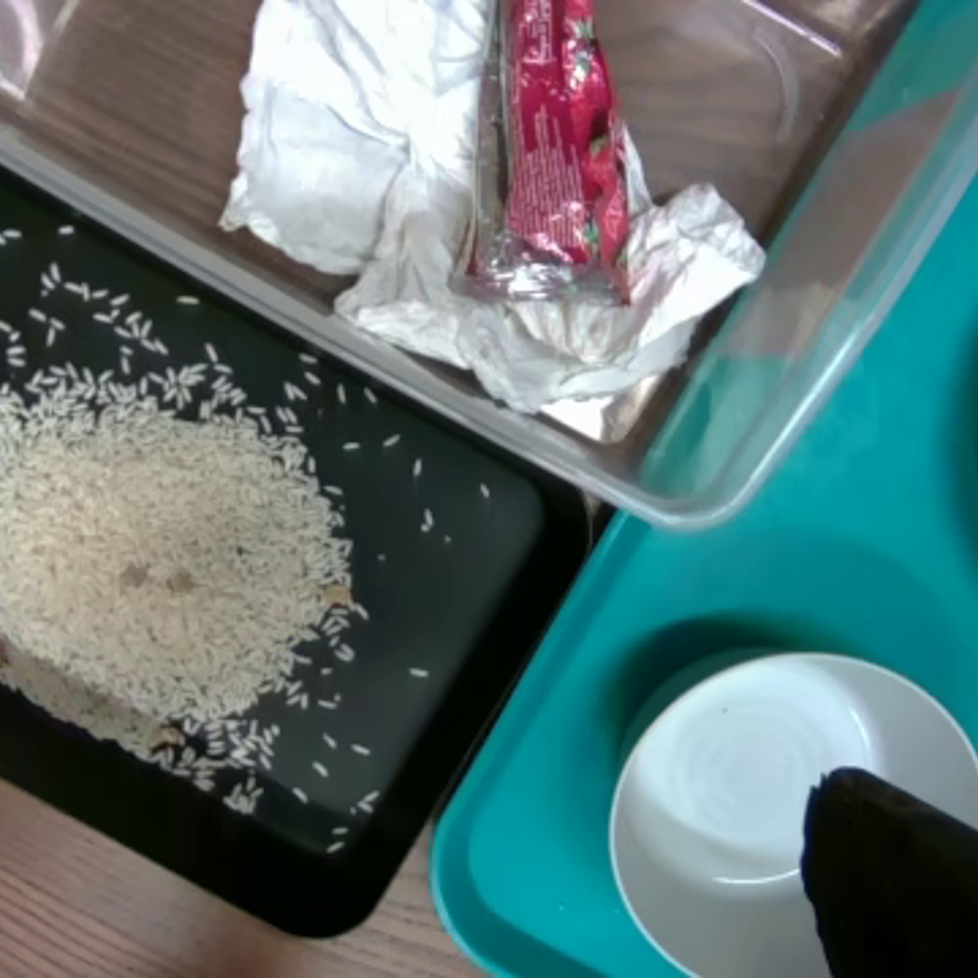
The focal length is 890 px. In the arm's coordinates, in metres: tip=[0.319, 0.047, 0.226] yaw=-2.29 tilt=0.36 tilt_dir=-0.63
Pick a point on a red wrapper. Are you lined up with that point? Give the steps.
Red wrapper: pixel (544, 243)
Where the gripper would land: (405, 524)
Error right in the picture ≈ 0.040 m
Error up in the picture ≈ 0.091 m
Picture right, in the arm's axes = (cos(yaw), sin(yaw)) = (cos(-2.29), sin(-2.29)) = (-0.659, -0.752)
Picture up, in the arm's axes = (-sin(yaw), cos(yaw)) = (0.752, -0.659)
Move = error right · picture right + error up · picture up = 0.040 · (-0.659, -0.752) + 0.091 · (0.752, -0.659) = (0.042, -0.090) m
Target = tip + move = (0.319, 0.047) + (0.042, -0.090) = (0.361, -0.043) m
Distance to move = √(0.042² + (-0.090)²) = 0.099 m
Lined up (within 0.02 m)? 0.099 ≥ 0.02, so no
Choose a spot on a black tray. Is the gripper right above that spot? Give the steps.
Black tray: pixel (305, 886)
Where the gripper would land: (405, 524)
Error right in the picture ≈ -0.035 m
Error up in the picture ≈ -0.136 m
Picture right, in the arm's axes = (cos(yaw), sin(yaw)) = (cos(-2.29), sin(-2.29)) = (-0.659, -0.752)
Picture up, in the arm's axes = (-sin(yaw), cos(yaw)) = (0.752, -0.659)
Move = error right · picture right + error up · picture up = -0.035 · (-0.659, -0.752) + (-0.136) · (0.752, -0.659) = (-0.079, 0.116) m
Target = tip + move = (0.319, 0.047) + (-0.079, 0.116) = (0.240, 0.163) m
Distance to move = √((-0.079)² + 0.116²) = 0.140 m
Lined up (within 0.02 m)? 0.140 ≥ 0.02, so no
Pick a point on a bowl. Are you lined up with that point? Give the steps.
Bowl: pixel (800, 715)
Where the gripper would land: (405, 524)
Error right in the picture ≈ 0.146 m
Error up in the picture ≈ -0.068 m
Picture right, in the arm's axes = (cos(yaw), sin(yaw)) = (cos(-2.29), sin(-2.29)) = (-0.659, -0.752)
Picture up, in the arm's axes = (-sin(yaw), cos(yaw)) = (0.752, -0.659)
Move = error right · picture right + error up · picture up = 0.146 · (-0.659, -0.752) + (-0.068) · (0.752, -0.659) = (-0.147, -0.065) m
Target = tip + move = (0.319, 0.047) + (-0.147, -0.065) = (0.172, -0.018) m
Distance to move = √((-0.147)² + (-0.065)²) = 0.161 m
Lined up (within 0.02 m)? 0.161 ≥ 0.02, so no
